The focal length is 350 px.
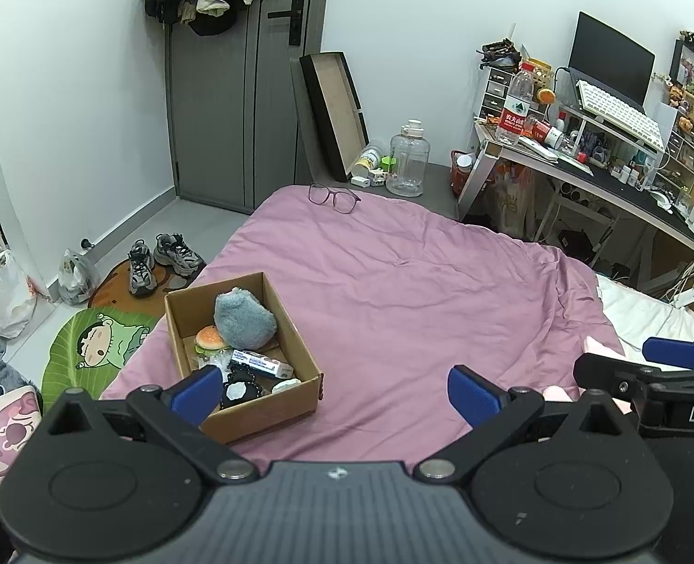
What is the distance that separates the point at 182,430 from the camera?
2.74 inches

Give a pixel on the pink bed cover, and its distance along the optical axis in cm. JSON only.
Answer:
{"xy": [386, 292], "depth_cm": 63.6}

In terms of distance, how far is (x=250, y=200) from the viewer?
1.632 meters

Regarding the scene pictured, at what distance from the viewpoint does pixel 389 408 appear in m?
0.449

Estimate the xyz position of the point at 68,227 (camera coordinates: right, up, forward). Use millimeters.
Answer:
(-1145, 229, 1070)

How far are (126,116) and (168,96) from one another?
0.928 ft

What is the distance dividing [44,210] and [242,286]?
1130 millimetres

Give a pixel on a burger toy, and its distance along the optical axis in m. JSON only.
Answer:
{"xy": [210, 338], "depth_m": 0.461}

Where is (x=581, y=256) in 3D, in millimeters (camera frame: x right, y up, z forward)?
(922, 102, 1126)

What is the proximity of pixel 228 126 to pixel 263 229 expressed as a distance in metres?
0.973

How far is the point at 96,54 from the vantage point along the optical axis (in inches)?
33.92

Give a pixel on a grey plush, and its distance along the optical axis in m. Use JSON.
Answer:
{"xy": [244, 318], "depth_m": 0.451}

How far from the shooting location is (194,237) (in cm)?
148.5

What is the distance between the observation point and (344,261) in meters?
0.690

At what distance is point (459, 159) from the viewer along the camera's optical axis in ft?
3.227

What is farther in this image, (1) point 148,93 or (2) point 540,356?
(1) point 148,93

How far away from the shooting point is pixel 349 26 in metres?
1.028

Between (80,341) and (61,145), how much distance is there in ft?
2.479

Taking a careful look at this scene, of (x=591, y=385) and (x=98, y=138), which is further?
(x=98, y=138)

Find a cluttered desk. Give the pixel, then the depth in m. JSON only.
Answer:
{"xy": [595, 166], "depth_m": 0.866}

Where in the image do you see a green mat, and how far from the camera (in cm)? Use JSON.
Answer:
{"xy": [99, 347], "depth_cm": 94.0}

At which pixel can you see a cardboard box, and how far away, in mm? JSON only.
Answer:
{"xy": [266, 403], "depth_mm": 360}

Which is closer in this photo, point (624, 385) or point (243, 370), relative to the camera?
point (624, 385)
